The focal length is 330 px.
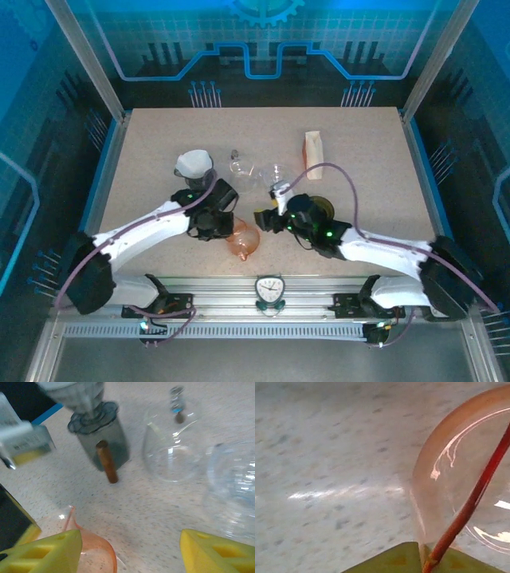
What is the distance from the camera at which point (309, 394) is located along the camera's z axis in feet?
0.506

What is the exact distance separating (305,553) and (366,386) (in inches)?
3.76

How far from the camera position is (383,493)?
0.582 feet

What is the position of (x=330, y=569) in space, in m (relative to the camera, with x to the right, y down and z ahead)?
(-0.028, 0.051, 0.193)

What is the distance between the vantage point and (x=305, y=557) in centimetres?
18.8

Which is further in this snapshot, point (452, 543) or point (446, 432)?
point (452, 543)

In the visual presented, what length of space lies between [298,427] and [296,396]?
0.59 inches

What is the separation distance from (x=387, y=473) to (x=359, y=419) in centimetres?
3.2

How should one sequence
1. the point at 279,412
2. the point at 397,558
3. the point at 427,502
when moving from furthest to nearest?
the point at 427,502, the point at 279,412, the point at 397,558

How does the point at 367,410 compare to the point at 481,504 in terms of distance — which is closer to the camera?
the point at 367,410

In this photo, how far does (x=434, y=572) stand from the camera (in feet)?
0.246

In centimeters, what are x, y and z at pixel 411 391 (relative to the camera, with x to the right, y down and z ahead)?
(1.4, -4.2, 15.7)

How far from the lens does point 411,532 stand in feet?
0.617

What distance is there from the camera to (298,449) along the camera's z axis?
6.48 inches

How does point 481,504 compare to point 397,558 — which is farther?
point 481,504

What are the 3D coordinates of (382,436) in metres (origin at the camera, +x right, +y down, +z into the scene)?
(0.000, -0.020, 0.165)

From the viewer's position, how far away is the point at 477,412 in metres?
0.163

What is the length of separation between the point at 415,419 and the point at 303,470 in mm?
61

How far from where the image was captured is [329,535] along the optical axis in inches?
7.25

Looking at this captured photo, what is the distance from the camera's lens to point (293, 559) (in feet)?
0.618

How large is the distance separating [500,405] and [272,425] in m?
0.112

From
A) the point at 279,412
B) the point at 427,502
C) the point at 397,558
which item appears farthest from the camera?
the point at 427,502

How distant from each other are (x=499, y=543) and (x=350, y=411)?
0.120 metres
